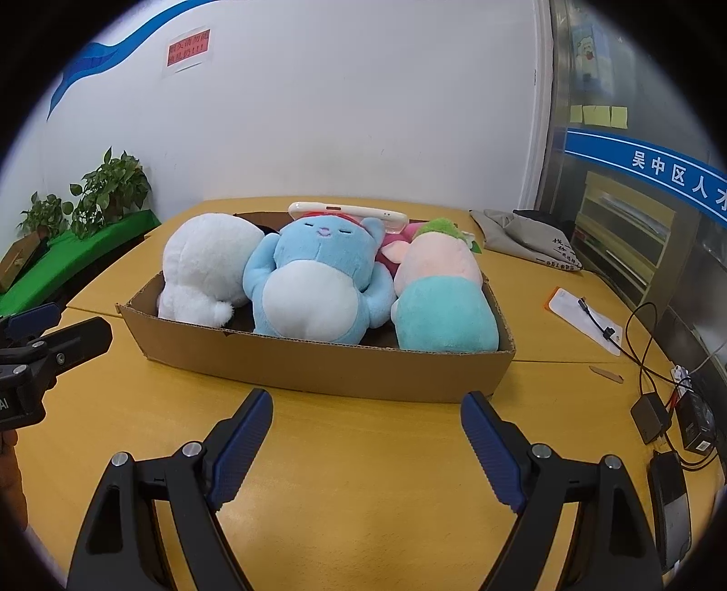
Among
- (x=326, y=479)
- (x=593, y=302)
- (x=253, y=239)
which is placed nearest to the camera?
(x=326, y=479)

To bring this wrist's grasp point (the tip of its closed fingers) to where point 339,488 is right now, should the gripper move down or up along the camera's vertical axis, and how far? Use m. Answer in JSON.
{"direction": "down", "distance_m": 0.103}

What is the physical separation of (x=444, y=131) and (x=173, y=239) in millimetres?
860

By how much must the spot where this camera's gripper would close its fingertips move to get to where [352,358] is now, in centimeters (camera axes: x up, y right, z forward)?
(0.2, -1.1, 8.8)

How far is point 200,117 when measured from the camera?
695 millimetres

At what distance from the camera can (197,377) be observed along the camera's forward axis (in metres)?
0.273

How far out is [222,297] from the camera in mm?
275

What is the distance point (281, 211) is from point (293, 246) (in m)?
0.589

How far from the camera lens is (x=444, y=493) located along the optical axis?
18.9cm

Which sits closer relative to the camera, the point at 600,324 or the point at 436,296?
the point at 436,296

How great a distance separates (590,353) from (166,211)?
144.2 cm

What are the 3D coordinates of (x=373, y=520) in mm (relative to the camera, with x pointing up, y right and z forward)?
(-157, 7, 171)

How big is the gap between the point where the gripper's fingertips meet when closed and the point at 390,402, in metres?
0.142

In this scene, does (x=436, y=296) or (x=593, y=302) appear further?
(x=593, y=302)

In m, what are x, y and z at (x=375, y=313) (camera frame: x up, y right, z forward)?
(0.001, 0.010, 0.268)

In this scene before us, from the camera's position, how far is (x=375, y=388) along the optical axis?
0.808ft

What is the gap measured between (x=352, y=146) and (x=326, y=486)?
35.94 inches

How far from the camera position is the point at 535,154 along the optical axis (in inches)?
28.19

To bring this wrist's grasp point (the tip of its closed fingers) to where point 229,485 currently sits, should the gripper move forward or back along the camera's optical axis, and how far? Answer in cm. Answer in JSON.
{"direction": "back", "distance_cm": 6.0}

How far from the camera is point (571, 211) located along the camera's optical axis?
2.265 ft

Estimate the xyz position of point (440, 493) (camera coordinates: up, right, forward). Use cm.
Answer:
(-14.7, 6.2, 18.9)

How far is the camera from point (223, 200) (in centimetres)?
88.7

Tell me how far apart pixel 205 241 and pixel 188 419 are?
7.40 inches

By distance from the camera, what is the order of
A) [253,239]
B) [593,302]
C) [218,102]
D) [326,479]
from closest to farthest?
1. [326,479]
2. [253,239]
3. [593,302]
4. [218,102]

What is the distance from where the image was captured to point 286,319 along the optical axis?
23.0 centimetres

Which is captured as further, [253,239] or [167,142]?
[167,142]

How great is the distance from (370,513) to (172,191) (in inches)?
49.37
